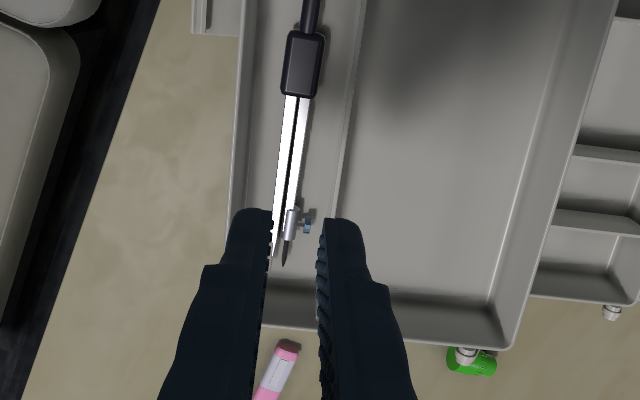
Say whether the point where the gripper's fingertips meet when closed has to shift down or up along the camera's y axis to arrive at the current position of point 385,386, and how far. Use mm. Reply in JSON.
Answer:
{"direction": "down", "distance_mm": 21}

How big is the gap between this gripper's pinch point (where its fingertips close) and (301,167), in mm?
76

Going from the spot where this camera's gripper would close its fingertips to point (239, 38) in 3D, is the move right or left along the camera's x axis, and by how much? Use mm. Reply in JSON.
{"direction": "left", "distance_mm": 21}

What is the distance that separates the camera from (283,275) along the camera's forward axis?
25.9 cm

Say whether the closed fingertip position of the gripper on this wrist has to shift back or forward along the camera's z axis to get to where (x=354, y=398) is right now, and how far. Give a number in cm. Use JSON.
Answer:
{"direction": "back", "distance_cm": 7.5}

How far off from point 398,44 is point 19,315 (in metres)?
1.342

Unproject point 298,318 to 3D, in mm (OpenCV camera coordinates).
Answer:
(-9, 52, 242)

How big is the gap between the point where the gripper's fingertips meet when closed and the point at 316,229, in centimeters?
8.3

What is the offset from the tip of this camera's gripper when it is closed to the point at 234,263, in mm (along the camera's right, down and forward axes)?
(-12, 3, -39)

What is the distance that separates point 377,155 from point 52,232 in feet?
3.808

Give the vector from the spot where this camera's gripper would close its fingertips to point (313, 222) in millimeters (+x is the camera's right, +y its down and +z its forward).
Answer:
(5, -2, 81)

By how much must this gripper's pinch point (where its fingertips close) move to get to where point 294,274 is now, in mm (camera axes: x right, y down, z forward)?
(-4, 23, 91)

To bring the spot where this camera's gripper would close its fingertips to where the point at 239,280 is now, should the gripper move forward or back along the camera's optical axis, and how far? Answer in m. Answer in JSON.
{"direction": "back", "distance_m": 0.046}

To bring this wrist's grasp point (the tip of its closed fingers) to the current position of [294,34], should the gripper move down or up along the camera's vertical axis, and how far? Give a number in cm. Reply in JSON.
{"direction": "up", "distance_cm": 7.4}

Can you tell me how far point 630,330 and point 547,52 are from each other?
0.325 metres

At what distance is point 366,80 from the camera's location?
22.6cm

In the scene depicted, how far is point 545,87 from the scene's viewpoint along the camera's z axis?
0.745ft

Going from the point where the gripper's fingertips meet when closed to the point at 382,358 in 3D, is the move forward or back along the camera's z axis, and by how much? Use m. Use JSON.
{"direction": "back", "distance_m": 0.064}

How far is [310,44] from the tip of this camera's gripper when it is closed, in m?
0.083

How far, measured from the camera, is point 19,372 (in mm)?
1352
